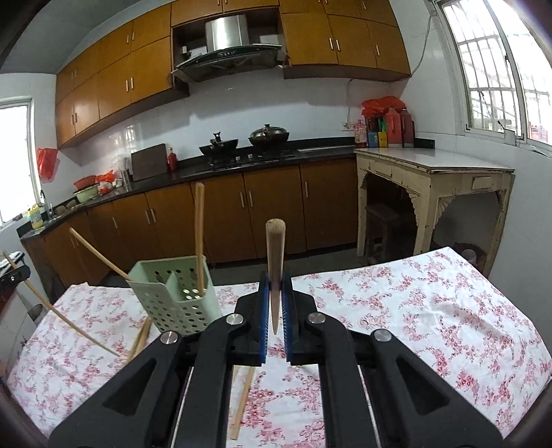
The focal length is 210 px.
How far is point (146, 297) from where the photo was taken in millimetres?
275

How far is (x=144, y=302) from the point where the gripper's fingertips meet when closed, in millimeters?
276

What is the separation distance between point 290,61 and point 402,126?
107.5 centimetres

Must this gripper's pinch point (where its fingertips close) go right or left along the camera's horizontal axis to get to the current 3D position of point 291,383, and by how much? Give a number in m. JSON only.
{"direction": "right", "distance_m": 0.021}

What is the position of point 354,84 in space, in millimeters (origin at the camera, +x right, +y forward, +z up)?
(766, 1647, 1355)

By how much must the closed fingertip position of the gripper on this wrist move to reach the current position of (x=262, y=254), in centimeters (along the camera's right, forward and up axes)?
(-10.2, 151.2, -19.7)

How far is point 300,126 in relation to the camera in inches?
70.86

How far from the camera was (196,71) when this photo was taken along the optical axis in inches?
51.46

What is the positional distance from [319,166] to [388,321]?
1219 millimetres

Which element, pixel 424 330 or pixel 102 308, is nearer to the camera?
pixel 424 330

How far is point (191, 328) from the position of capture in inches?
11.99

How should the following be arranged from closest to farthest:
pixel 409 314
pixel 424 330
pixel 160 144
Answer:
pixel 424 330, pixel 409 314, pixel 160 144

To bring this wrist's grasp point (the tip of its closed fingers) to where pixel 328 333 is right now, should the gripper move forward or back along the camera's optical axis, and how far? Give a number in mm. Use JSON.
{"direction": "back", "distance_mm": 60}

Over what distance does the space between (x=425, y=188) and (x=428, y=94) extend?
128.6 centimetres

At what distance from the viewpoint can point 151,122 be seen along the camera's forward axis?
5.523ft

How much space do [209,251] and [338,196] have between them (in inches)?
41.51

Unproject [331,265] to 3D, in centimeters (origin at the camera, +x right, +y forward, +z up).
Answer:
(41.0, 151.5, -30.6)

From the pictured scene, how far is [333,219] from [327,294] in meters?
1.21

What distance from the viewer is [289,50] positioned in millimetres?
1212

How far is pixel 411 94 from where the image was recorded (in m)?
1.39

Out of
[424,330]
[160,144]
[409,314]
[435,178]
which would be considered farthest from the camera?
[160,144]

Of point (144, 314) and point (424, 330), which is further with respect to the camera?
point (144, 314)

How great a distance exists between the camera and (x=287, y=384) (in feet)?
0.78

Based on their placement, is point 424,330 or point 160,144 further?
point 160,144

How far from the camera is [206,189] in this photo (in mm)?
1404

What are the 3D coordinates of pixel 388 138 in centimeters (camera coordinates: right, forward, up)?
(98.8, 157.5, 75.3)

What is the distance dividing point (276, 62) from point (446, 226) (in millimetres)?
1978
